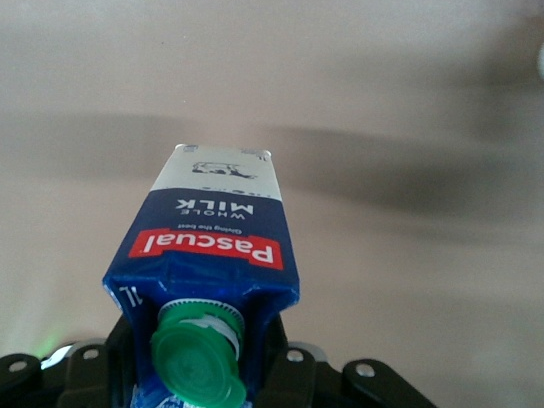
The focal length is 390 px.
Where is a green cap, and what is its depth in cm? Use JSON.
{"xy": [196, 342], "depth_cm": 11.5}
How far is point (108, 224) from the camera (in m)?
0.55
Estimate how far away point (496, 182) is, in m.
0.47
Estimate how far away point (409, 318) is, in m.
0.57
